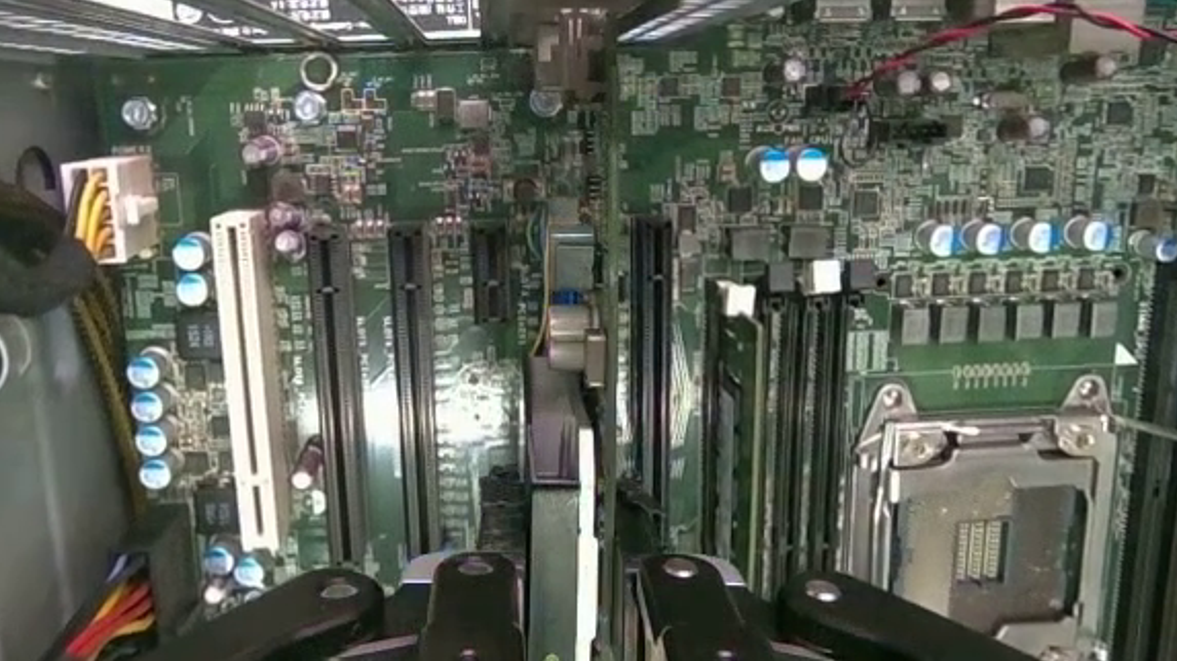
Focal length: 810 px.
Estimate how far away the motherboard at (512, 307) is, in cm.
21.7
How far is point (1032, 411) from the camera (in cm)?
22.1
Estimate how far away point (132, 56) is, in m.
0.191
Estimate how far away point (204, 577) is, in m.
0.213
